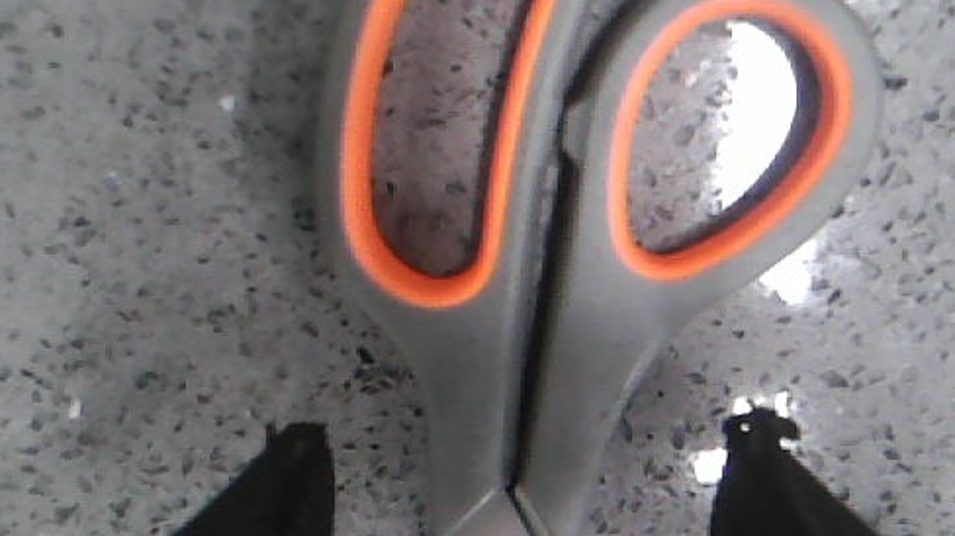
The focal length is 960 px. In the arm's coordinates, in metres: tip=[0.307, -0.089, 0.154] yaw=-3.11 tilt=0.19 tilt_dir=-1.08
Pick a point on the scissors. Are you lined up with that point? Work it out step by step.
Scissors: at (529, 364)
Spot straight below the gripper: (537, 406)
Error right in the image ≈ -0.001 m
Error up in the image ≈ 0.006 m
Image right, in the arm's axes = (cos(yaw), sin(yaw)) = (cos(-3.11), sin(-3.11)) = (-1.000, -0.032)
Image up, in the arm's axes = (-sin(yaw), cos(yaw)) = (0.032, -1.000)
Move = error right × image right + error up × image up = -0.001 × (-1.000, -0.032) + 0.006 × (0.032, -1.000) = (0.001, -0.006) m
New position = tip + move = (0.307, -0.089) + (0.001, -0.006) = (0.308, -0.095) m
Distance to move = √(0.001² + (-0.006)²) = 0.006 m
Lined up (within 0.02 m)? 0.006 < 0.02, so yes
